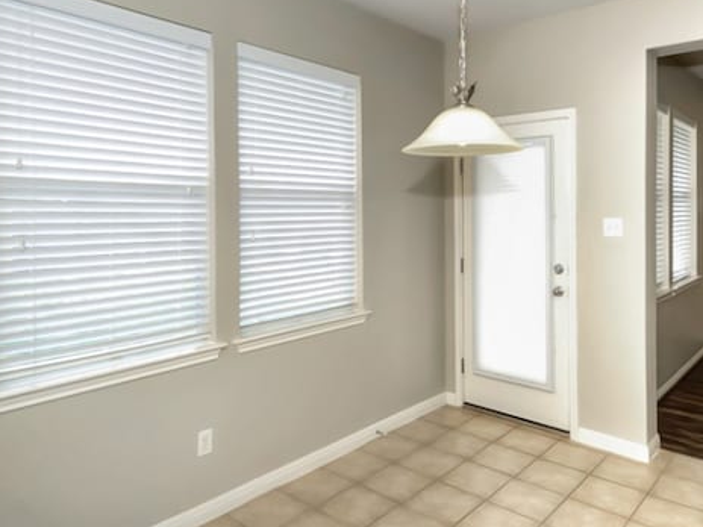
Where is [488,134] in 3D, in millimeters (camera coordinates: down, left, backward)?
(-423, -448, -1823)

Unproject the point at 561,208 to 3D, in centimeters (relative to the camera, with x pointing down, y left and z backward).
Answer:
(-35, -134, -354)

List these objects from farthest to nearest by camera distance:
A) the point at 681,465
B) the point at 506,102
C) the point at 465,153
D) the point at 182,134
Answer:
the point at 506,102 > the point at 681,465 > the point at 182,134 > the point at 465,153

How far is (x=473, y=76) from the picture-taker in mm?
3919

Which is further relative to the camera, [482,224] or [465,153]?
[482,224]

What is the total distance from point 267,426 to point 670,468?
7.37 feet

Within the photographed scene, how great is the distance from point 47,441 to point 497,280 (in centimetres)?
278

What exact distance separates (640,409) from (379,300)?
169 centimetres

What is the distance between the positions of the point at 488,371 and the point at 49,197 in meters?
2.94

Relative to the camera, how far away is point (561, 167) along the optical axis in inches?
138

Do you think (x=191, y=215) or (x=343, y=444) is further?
(x=343, y=444)

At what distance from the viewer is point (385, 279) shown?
3695mm

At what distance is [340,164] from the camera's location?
132 inches

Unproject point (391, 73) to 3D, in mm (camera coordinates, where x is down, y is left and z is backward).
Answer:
(-1227, -263, -3654)

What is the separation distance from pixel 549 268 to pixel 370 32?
188cm

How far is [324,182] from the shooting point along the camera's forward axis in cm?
327

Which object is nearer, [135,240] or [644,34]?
[135,240]

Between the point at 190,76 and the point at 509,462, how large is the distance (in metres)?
2.66

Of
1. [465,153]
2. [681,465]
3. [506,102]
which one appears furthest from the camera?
[506,102]

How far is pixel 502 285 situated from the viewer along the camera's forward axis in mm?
3901

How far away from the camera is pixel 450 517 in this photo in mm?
2697

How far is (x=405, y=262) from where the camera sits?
12.6 feet

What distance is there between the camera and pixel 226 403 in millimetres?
2854
